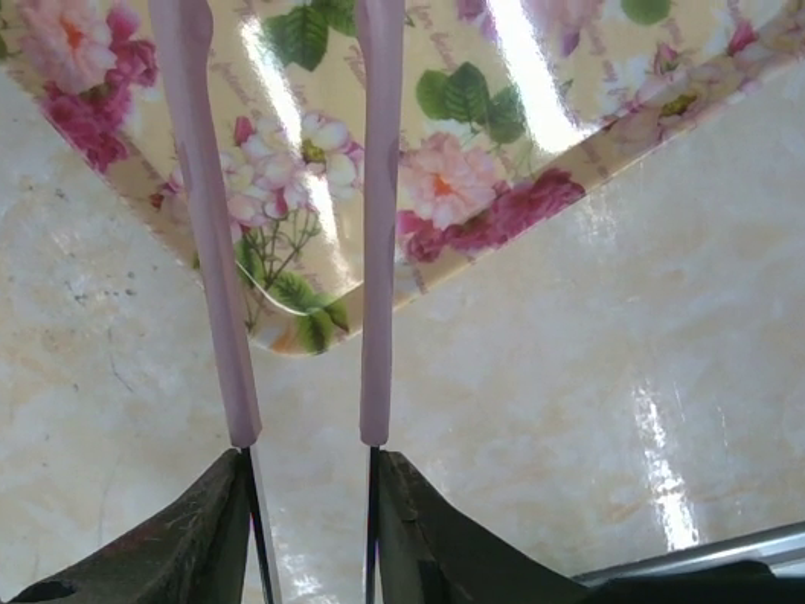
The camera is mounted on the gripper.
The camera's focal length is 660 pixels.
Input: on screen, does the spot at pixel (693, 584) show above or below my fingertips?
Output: below
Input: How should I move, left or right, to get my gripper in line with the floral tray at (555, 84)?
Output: right
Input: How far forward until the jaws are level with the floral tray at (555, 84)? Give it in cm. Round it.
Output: 12
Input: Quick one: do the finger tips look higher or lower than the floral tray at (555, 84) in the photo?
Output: lower
